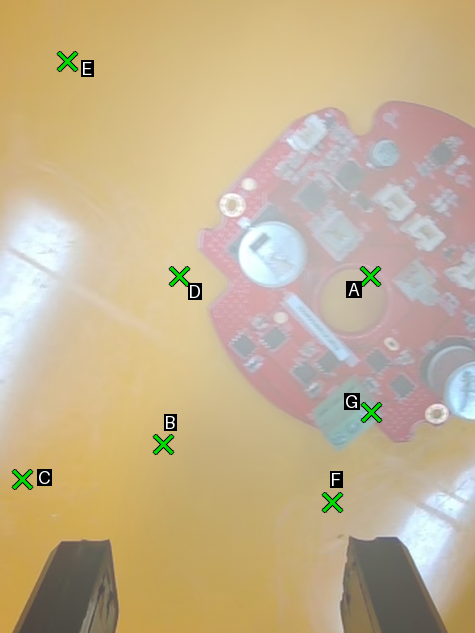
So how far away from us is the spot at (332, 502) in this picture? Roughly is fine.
about 160 mm
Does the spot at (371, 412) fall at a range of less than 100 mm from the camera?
nope
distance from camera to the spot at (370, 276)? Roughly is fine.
about 145 mm
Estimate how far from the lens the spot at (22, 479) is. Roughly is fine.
about 150 mm
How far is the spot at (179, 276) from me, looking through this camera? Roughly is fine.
about 146 mm
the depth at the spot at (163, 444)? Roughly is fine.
about 152 mm
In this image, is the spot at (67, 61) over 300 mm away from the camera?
nope
